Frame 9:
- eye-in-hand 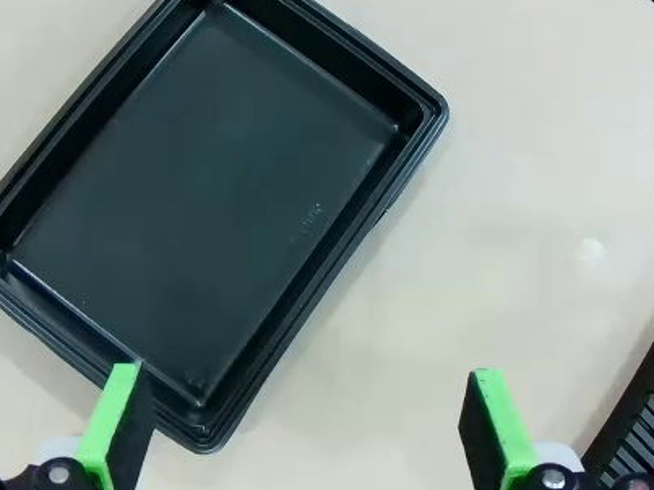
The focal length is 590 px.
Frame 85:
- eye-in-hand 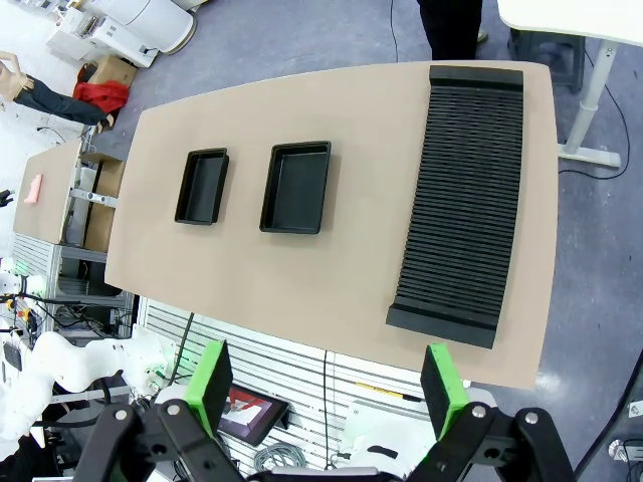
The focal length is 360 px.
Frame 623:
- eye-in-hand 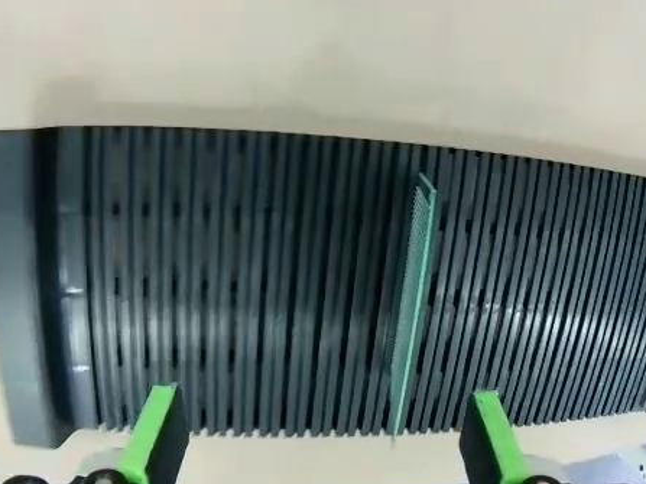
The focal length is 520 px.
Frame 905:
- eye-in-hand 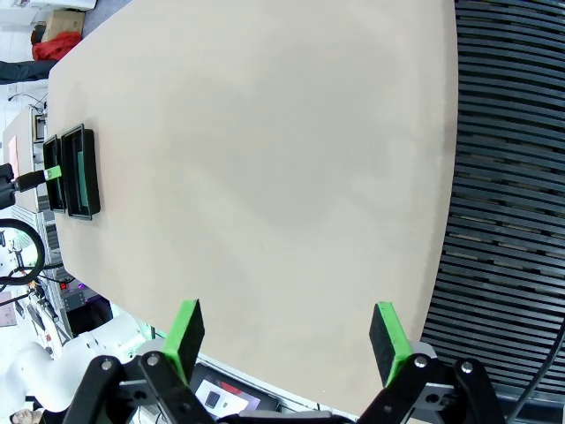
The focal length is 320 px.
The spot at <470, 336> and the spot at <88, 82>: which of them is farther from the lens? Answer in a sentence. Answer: The spot at <88, 82>, it's more distant.
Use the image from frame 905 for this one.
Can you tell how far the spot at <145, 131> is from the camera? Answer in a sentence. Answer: I'd estimate 43.3 centimeters.
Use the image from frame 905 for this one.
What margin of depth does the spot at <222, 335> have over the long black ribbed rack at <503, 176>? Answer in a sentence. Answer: That's about 23.9 centimeters.
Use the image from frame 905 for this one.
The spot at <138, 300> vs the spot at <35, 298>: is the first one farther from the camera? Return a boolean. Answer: false
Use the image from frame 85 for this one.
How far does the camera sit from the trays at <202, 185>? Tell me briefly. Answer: Roughly 87.0 centimeters.
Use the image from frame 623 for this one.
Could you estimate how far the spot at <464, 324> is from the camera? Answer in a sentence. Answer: That's 29.7 centimeters.
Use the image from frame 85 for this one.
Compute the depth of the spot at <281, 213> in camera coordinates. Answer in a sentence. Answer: It's about 74.8 centimeters away.
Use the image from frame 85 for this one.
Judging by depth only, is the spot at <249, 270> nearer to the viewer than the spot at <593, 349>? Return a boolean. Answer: true
